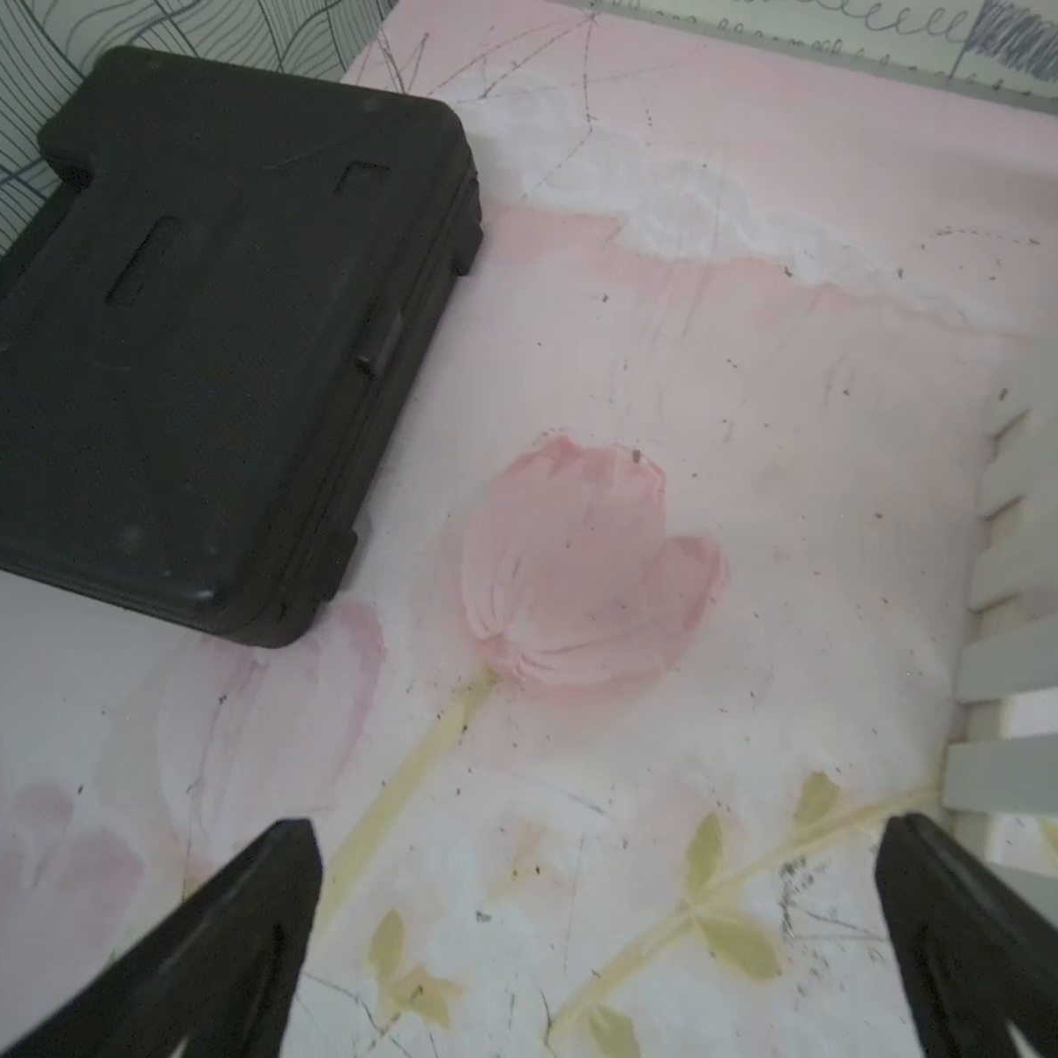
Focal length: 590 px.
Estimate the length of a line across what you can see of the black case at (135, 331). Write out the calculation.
Actual size ≈ 22.8 cm
Edges: (34, 578), (244, 68)
Apparent size = sqrt((244 - 34)^2 + (578 - 68)^2) = 552 px
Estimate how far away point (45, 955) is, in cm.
20.8
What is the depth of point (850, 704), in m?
0.23
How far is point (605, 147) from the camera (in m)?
0.34
